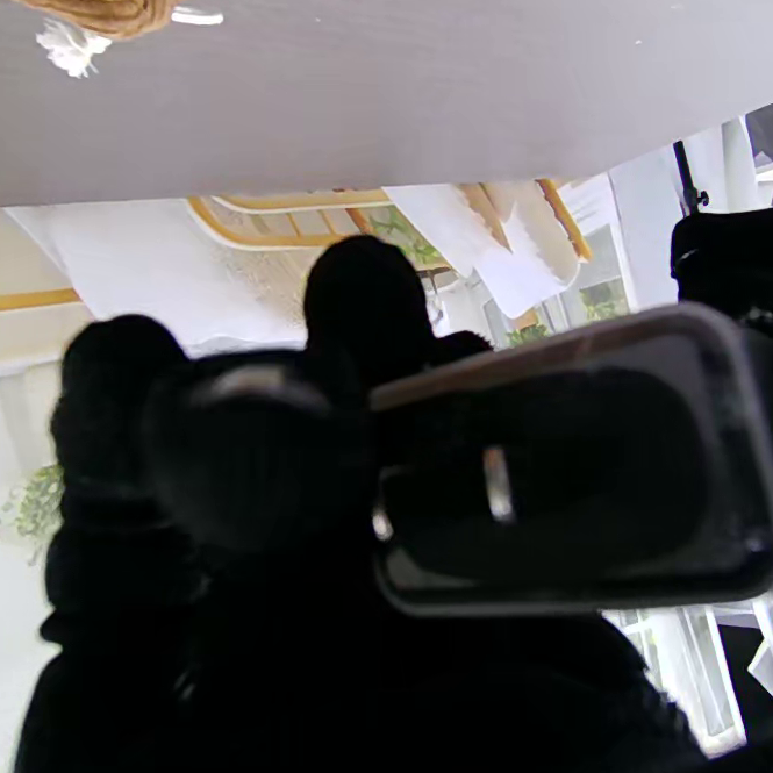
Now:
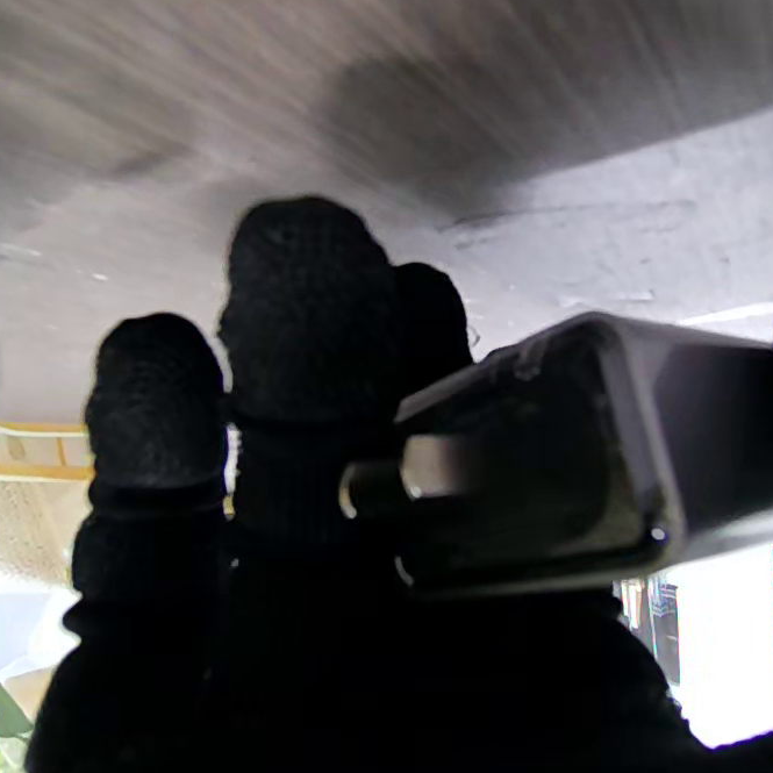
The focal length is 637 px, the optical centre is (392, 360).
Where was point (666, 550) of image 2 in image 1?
moved
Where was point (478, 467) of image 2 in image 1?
moved
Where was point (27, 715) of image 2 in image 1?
hidden
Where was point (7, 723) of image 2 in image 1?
hidden
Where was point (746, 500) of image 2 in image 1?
on the gripper
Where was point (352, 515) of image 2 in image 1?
moved
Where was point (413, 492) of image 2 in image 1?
moved
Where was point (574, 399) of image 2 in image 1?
moved
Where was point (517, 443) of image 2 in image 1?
moved
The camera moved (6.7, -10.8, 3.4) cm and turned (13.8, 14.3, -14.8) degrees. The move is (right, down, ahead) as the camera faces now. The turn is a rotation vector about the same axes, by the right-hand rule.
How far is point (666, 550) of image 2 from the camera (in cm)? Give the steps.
Match in image 1: it moved, so can't triangulate
Depth by eye ≈ 6.2 cm
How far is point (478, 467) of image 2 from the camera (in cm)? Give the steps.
Match in image 1: it moved, so can't triangulate
Depth by eye ≈ 6.9 cm
